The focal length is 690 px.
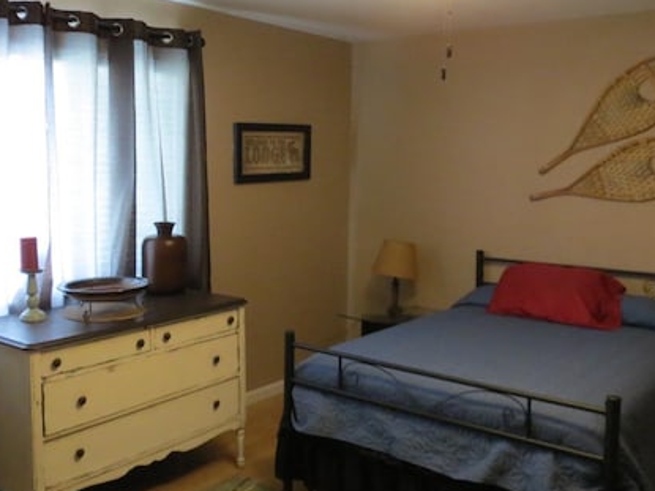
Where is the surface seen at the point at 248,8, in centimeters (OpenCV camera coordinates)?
(-44, -131, 372)

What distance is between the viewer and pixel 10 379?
8.52 feet

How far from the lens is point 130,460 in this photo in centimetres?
289

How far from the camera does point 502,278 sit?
12.9 ft

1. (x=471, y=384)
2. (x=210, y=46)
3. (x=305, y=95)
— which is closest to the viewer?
(x=471, y=384)

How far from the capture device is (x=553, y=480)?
227 cm

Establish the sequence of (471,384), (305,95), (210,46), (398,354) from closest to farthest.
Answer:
1. (471,384)
2. (398,354)
3. (210,46)
4. (305,95)

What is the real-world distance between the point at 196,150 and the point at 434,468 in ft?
6.57

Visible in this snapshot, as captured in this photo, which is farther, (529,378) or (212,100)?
(212,100)

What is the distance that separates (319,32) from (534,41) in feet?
4.40

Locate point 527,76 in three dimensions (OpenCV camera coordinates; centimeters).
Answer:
(120, -101, 410)

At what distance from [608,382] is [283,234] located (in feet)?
7.39

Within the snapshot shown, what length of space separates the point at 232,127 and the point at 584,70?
2030 millimetres

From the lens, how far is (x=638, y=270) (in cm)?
382

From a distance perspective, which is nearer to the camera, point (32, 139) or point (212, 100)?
point (32, 139)

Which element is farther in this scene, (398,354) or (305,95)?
(305,95)

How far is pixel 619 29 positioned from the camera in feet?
12.3

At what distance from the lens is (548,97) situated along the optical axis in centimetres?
404

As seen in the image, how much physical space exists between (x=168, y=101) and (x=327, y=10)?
1016 millimetres

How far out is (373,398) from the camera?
2735 mm

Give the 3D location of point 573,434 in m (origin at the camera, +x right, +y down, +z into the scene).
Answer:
(0.80, 0.61, 2.29)

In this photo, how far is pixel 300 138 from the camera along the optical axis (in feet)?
14.4

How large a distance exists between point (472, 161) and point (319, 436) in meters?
2.21
